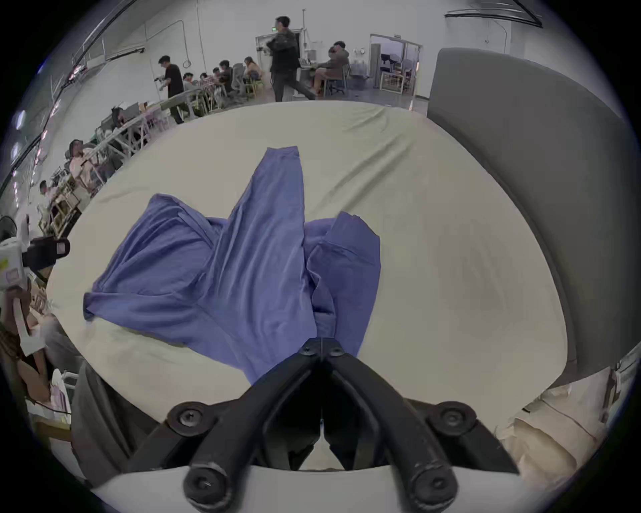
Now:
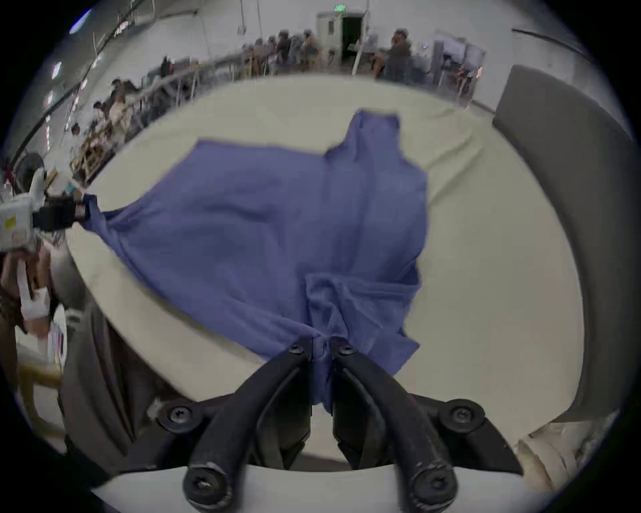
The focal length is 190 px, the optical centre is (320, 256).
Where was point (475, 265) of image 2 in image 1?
[386, 274]
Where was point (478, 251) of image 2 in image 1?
[390, 258]
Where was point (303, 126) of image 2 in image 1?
[227, 175]
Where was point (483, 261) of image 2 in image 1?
[396, 267]
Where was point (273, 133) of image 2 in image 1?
[202, 187]
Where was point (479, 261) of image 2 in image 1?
[391, 268]
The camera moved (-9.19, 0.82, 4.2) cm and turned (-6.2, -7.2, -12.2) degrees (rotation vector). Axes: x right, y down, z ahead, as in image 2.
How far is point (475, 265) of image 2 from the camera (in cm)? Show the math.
Match in image 1: (386, 274)
Lens distortion: too large to triangulate
Estimated depth ≈ 20.2 cm
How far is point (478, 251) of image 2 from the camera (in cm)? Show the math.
Match in image 1: (390, 258)
Lens distortion: too large to triangulate
Estimated depth ≈ 21.1 cm
